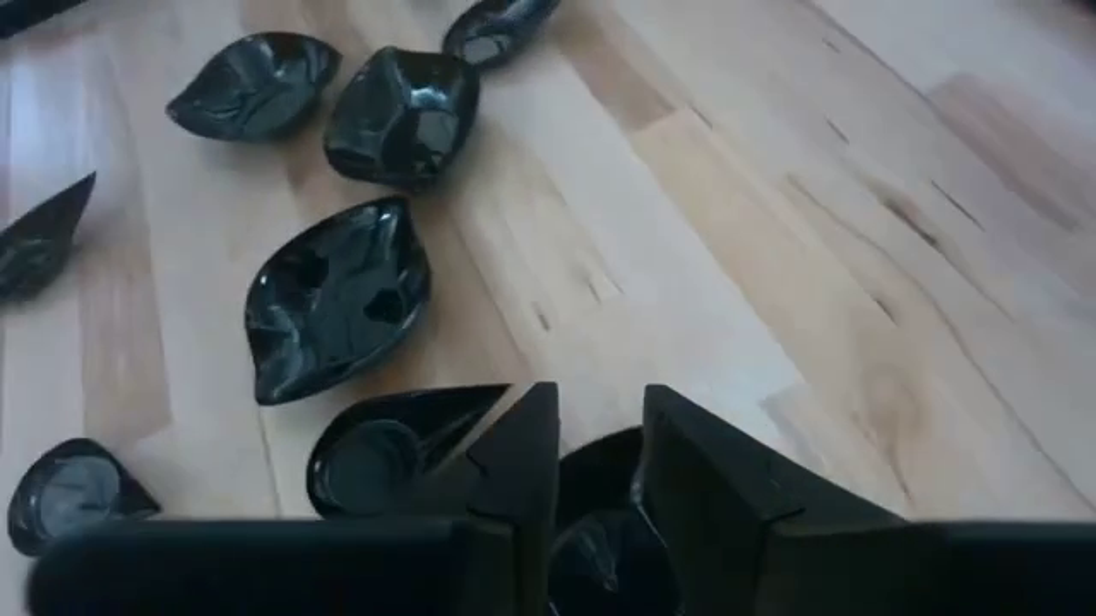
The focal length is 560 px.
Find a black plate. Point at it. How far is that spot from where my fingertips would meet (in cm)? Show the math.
Where the fingertips would meet: at (600, 403), depth ~ 10.9 cm
Black plate: at (339, 288), depth ~ 25.1 cm
Ahead = object depth - fingertip depth = 25.1 - 10.9 = 14.2 cm
Right of the fingertips ~ -10.4 cm
Down from the fingertips ~ -2.8 cm
Distance = sqrt(ahead**2 + right**2 + down**2) = sqrt(14.2**2 + (-10.4)**2 + (-2.8)**2) = 17.8 cm
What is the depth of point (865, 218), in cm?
24.3
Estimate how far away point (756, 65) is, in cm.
28.9
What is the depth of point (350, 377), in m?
0.241
